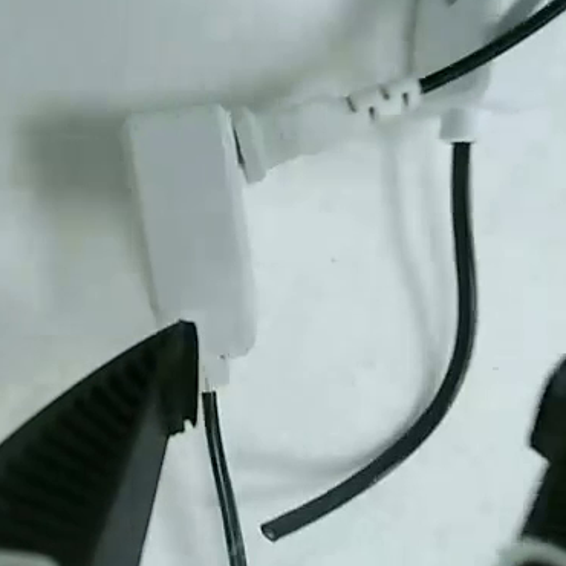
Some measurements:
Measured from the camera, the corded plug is sixteen centimetres away.
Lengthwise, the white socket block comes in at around seven centimetres.
